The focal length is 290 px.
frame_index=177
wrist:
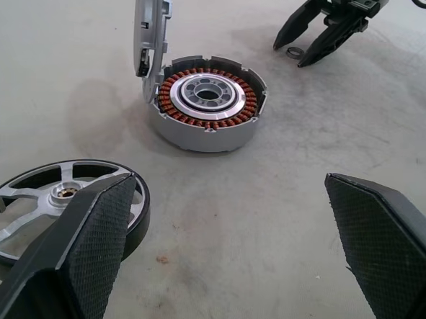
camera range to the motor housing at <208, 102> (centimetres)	21.3
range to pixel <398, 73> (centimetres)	31.9
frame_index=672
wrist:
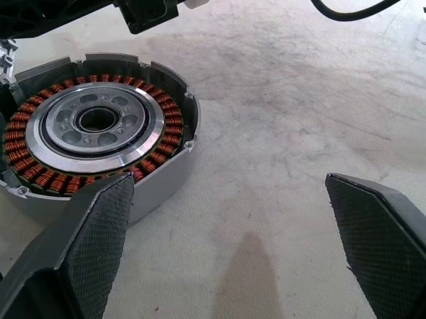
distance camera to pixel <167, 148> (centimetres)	12.3
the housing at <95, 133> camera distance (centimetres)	12.4
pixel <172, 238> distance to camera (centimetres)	11.9
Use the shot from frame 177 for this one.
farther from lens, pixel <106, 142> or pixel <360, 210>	pixel <106, 142>
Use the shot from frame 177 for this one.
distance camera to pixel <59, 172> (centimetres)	16.6
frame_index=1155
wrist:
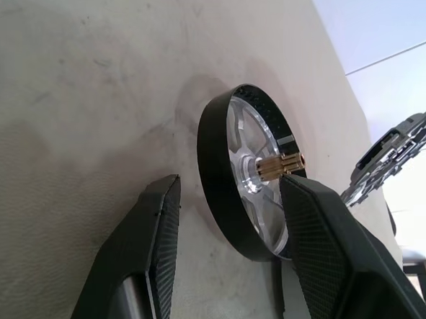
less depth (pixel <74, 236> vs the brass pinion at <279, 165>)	pixel <74, 236>
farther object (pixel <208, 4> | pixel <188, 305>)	pixel <208, 4>
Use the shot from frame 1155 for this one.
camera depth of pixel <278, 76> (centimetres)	23.9
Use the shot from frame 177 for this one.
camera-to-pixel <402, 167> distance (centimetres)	22.5
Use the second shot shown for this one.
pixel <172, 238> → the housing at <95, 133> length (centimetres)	5.7
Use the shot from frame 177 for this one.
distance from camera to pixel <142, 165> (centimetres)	19.6
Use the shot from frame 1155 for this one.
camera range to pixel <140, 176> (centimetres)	9.5
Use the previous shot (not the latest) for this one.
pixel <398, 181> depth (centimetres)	15.9
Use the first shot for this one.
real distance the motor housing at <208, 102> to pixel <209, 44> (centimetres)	12.7
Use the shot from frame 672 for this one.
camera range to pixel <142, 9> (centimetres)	13.4
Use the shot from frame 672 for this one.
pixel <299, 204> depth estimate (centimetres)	14.0
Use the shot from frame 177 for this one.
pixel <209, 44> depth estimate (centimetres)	30.9
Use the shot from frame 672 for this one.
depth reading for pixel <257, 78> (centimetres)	20.4
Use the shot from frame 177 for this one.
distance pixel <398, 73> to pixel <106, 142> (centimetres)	31.9
